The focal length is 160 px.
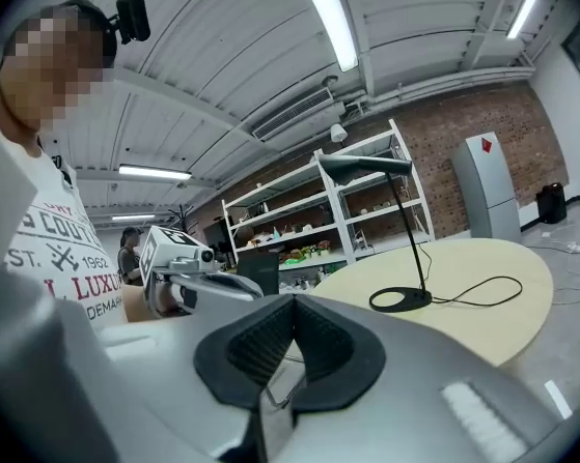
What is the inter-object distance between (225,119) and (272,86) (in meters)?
0.738

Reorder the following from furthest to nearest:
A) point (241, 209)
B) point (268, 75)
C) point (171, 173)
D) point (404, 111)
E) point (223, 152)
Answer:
1. point (241, 209)
2. point (223, 152)
3. point (171, 173)
4. point (404, 111)
5. point (268, 75)

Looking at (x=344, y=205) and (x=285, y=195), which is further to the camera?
(x=285, y=195)

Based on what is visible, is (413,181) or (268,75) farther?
(413,181)

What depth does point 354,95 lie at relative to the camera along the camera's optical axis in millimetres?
1601

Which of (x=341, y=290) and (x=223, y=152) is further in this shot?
(x=223, y=152)

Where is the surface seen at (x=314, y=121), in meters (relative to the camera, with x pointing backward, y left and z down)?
(-1.932, -0.352, -1.589)

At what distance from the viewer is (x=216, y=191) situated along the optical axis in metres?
3.824

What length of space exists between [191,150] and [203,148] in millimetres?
222

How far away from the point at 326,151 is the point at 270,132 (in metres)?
0.967

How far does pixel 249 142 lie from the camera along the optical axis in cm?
253.4

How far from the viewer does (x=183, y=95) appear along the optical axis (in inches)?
45.12

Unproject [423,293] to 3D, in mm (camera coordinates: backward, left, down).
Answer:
(-374, -405, 200)

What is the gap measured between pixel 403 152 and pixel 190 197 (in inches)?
205.65

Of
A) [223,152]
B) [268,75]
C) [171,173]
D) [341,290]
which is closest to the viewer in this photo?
[341,290]

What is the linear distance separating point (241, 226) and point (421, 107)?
358.1cm

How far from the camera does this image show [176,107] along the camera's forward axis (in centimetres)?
117.2

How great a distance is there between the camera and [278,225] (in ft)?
9.692

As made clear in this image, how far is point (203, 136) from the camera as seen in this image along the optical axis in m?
2.014

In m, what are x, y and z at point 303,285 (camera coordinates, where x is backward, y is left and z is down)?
(-2.271, -0.196, 0.804)

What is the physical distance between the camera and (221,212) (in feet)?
12.553

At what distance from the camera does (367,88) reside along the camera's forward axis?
1.458 meters

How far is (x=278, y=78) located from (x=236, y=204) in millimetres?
2096
